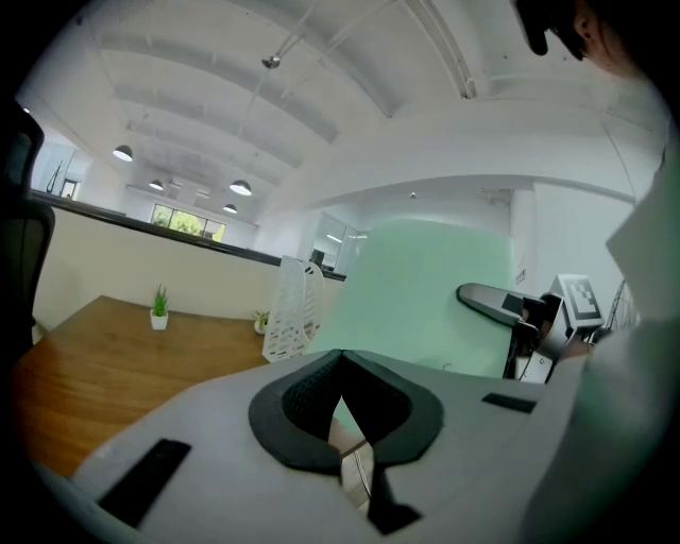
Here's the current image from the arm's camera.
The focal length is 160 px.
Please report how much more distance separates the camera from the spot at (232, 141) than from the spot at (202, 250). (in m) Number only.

2.25

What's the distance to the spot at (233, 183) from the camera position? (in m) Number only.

2.83

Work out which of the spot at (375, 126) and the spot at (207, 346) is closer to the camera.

spot at (207, 346)

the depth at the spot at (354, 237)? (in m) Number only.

4.36

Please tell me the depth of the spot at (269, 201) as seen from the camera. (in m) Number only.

4.65

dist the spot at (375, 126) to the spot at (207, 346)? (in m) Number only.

3.13

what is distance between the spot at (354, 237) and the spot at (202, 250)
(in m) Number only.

4.06

